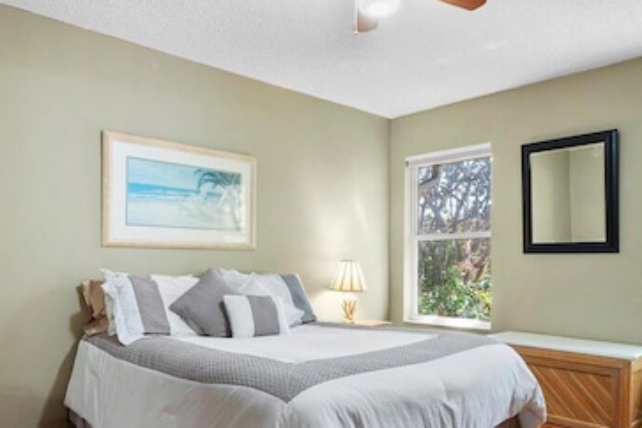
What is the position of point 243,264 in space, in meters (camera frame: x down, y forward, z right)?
(0.40, 4.06, -0.59)

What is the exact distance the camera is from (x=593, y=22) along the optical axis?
3.17 metres

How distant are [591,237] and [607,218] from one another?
0.59 ft

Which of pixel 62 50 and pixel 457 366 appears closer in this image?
pixel 457 366

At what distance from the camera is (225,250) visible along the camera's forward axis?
396cm

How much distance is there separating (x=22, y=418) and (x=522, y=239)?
3683 millimetres

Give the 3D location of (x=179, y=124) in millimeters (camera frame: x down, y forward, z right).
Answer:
(-604, 3824, -975)

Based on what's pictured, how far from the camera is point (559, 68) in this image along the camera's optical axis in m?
3.90

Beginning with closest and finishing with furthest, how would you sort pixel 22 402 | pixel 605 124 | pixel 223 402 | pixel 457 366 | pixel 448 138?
1. pixel 223 402
2. pixel 457 366
3. pixel 22 402
4. pixel 605 124
5. pixel 448 138

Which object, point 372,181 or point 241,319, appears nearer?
point 241,319

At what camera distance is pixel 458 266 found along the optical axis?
189 inches

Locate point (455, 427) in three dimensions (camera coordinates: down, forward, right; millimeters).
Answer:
(888, 2110, 561)

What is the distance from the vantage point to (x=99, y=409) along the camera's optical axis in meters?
2.71

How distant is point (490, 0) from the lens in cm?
297

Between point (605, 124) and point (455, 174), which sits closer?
point (605, 124)

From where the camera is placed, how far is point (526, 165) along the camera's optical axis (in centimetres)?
422

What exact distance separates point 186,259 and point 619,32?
3.15 meters

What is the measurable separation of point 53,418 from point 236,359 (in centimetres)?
168

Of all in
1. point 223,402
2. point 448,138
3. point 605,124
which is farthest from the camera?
point 448,138

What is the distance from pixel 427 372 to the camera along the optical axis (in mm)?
2144

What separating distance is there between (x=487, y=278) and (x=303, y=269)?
1.60 m

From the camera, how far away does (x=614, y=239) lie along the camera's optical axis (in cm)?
367

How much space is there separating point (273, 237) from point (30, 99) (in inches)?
73.4
